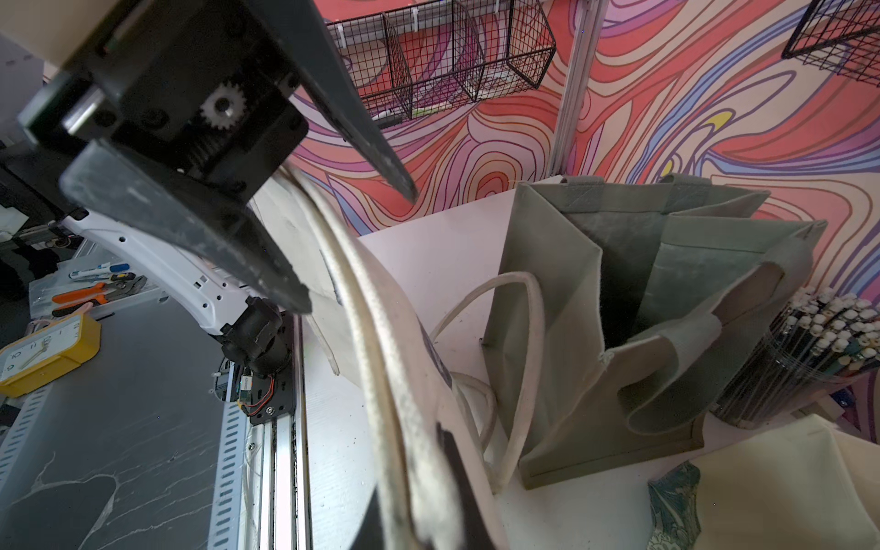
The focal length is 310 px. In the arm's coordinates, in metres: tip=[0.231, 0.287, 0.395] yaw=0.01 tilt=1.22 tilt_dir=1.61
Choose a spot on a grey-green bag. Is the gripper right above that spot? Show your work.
Grey-green bag: pixel (667, 279)
Where the gripper would land: (427, 450)
Gap right in the picture ≈ 0.247 m
Gap up in the picture ≈ 0.197 m
Picture right, in the arm's axes = (cos(yaw), sin(yaw)) = (cos(0.01), sin(0.01)) = (1.000, 0.010)
Picture up, in the arm's axes = (-sin(yaw), cos(yaw)) = (-0.010, 1.000)
Move = gap right × picture right + gap up × picture up = 0.247 × (1.000, 0.010) + 0.197 × (-0.010, 1.000) = (0.245, 0.199) m
New position = tip + move = (0.231, 0.287) + (0.245, 0.199) = (0.476, 0.486) m
Length of the move = √(0.245² + 0.199²) = 0.316 m
Lined up (within 0.02 m)? 0.316 ≥ 0.02, so no
